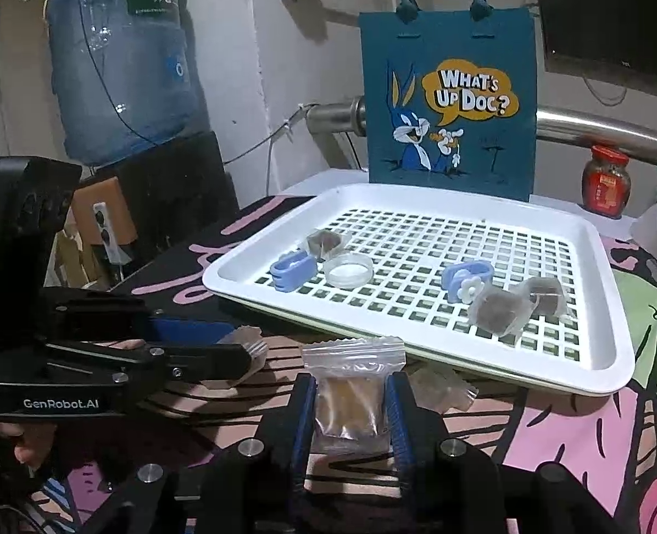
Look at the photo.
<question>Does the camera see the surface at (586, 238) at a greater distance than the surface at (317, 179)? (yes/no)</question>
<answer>no</answer>
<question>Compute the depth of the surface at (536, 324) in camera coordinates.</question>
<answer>about 0.197 meters</answer>
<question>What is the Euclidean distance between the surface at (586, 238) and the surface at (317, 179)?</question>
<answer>about 0.468 meters</answer>
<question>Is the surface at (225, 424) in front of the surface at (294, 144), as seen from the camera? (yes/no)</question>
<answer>yes</answer>
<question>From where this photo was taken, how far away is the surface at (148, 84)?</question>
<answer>about 0.418 meters</answer>
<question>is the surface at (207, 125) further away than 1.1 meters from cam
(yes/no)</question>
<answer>no</answer>
